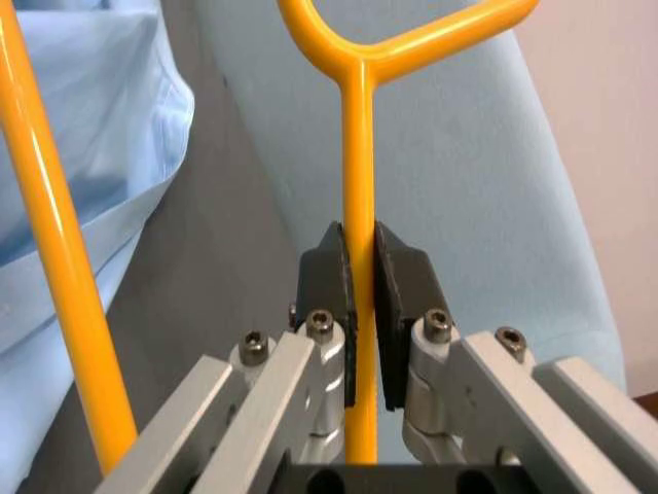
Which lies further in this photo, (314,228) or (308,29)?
(314,228)

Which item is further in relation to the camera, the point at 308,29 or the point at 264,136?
the point at 264,136

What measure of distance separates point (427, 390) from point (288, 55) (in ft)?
1.521

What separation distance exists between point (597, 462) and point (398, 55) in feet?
0.358

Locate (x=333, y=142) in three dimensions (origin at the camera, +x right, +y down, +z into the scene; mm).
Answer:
(11, -114, 473)

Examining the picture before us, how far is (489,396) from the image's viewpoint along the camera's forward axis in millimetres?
67

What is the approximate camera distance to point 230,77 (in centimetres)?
51.2

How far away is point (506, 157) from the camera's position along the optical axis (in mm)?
406

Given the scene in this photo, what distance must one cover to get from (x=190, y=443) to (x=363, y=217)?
0.272ft

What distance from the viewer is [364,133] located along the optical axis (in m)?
0.126

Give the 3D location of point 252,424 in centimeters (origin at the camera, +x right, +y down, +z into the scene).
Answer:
(-1.4, 2.5, 6.2)

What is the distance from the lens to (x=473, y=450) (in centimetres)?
7.4

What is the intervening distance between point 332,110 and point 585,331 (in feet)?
1.257

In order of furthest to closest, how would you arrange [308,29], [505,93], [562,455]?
[505,93], [308,29], [562,455]

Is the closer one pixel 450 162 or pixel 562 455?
pixel 562 455

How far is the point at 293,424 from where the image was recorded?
6.9 centimetres

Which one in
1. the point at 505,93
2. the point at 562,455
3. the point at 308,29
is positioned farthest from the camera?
the point at 505,93

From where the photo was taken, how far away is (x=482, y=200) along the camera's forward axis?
42.0 cm

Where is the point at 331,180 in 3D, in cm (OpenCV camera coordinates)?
(0.8, -7.4, 48.2)

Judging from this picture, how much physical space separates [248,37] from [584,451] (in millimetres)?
537

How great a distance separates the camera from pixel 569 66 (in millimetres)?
495

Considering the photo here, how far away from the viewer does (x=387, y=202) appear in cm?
46.1

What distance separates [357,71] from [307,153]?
37.2 centimetres
